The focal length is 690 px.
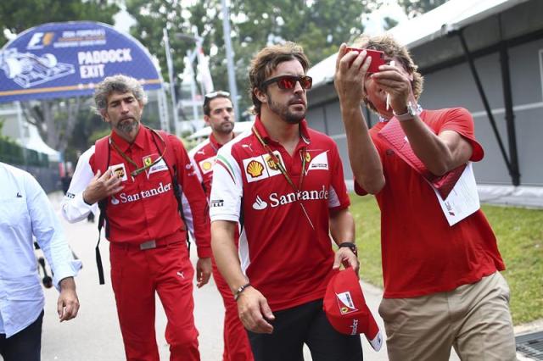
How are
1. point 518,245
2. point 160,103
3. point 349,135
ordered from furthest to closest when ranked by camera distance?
point 160,103
point 518,245
point 349,135

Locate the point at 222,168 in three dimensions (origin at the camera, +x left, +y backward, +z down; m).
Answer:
(0.25, -3.46, -0.06)

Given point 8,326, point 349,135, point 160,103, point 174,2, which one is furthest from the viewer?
point 174,2

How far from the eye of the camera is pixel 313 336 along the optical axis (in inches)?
137

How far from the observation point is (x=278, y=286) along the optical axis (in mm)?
3453

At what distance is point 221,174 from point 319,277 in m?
0.73

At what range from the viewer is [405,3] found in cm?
5269

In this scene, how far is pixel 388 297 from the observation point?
10.9ft

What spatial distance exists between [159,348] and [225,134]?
2228 mm

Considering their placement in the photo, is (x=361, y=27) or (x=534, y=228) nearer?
(x=534, y=228)

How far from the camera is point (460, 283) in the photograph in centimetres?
312

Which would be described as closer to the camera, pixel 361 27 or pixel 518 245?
pixel 518 245

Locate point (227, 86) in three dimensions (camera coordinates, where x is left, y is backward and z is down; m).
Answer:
(3.17, -49.72, -6.80)

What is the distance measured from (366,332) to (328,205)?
2.43 ft

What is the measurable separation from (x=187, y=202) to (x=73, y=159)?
64.3 m

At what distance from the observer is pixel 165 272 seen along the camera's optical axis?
484 cm

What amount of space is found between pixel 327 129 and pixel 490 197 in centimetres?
1088

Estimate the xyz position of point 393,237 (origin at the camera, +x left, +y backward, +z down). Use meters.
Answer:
(-0.58, -3.28, 0.27)

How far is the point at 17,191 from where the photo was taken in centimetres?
373

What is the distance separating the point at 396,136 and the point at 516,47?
820 cm

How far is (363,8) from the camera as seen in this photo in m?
53.9

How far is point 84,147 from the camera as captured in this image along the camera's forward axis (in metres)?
67.1

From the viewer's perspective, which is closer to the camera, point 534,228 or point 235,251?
point 235,251
